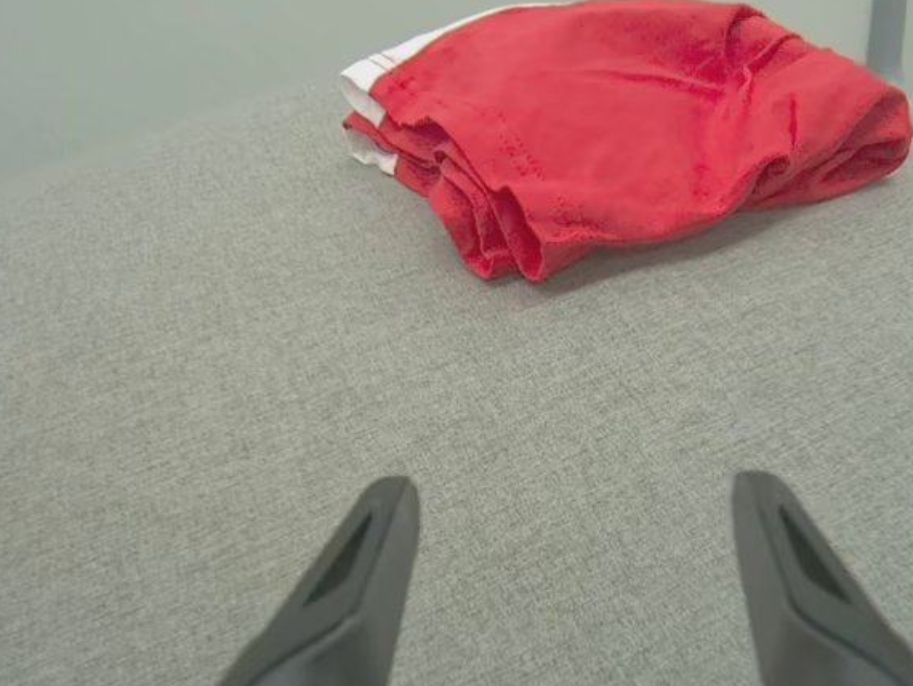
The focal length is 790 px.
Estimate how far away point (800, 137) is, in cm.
24.9
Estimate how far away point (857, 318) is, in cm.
23.1
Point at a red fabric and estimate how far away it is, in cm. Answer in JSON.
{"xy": [614, 119], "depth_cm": 25.9}
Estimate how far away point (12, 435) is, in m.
0.231
